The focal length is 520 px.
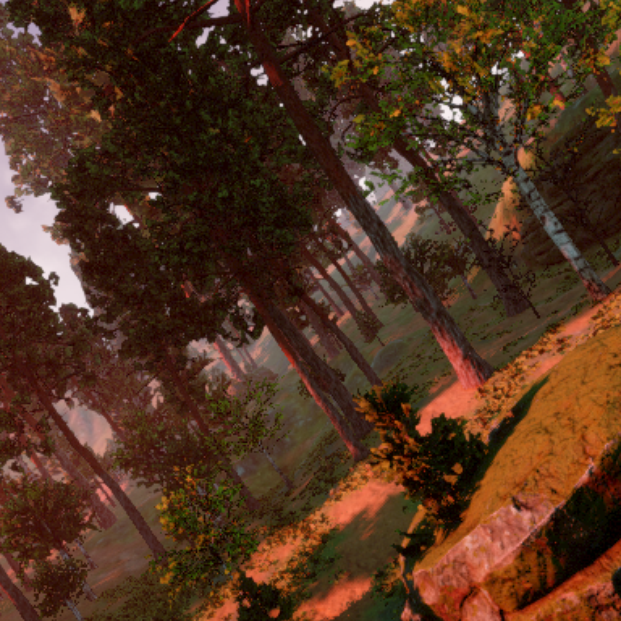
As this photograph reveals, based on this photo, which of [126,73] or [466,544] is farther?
[126,73]

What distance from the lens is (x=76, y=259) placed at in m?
68.4

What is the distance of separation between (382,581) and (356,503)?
5.51 m

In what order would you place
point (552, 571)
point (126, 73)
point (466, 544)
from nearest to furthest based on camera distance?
point (552, 571)
point (466, 544)
point (126, 73)

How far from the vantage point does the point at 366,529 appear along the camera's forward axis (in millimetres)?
19712

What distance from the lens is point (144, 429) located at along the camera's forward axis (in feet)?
132

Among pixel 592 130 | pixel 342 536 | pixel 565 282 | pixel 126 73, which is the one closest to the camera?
pixel 342 536

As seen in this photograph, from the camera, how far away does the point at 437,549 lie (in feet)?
37.9

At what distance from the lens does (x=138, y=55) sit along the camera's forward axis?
25.8m

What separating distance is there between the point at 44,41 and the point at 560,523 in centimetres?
3534

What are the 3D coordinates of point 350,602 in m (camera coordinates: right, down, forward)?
(1.35, 9.97, 16.60)

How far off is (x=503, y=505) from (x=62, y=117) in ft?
212

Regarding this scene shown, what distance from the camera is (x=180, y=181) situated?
2514 centimetres

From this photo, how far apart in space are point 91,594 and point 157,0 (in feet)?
119

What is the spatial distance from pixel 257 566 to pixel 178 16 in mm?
27213

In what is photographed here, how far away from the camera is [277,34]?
3204 centimetres

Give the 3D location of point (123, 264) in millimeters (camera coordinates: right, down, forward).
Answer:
(-12212, -2840, 33136)

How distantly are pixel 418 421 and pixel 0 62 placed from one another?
237 feet

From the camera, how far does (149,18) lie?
89.1ft

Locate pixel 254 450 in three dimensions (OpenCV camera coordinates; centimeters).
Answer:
(-522, 1304, 4604)

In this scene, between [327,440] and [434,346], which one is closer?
[327,440]

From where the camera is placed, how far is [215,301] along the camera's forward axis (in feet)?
95.2

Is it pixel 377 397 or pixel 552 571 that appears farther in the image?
pixel 377 397
